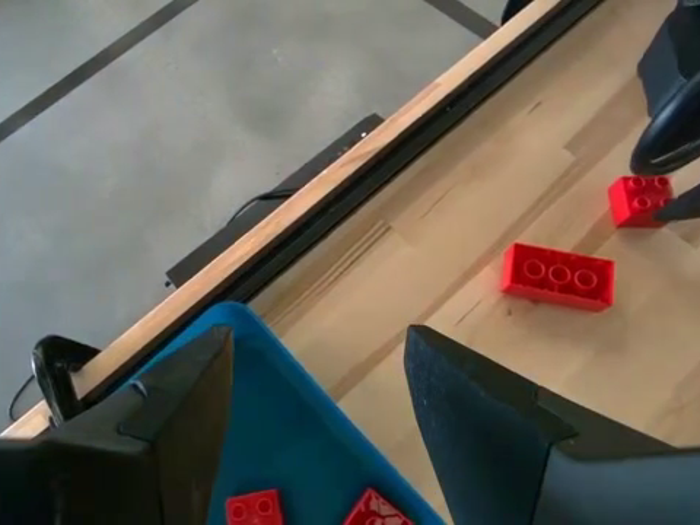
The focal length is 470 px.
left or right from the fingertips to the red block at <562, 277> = right
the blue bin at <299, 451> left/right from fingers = left by 0.1 centimeters
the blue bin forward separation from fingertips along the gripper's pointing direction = 15.6 centimeters
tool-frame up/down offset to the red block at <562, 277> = down by 5.9 centimeters
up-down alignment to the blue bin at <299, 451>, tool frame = down by 16.7 centimeters
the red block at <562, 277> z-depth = 31.5 centimeters
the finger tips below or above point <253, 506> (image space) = above
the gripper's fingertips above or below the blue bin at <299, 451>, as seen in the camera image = above
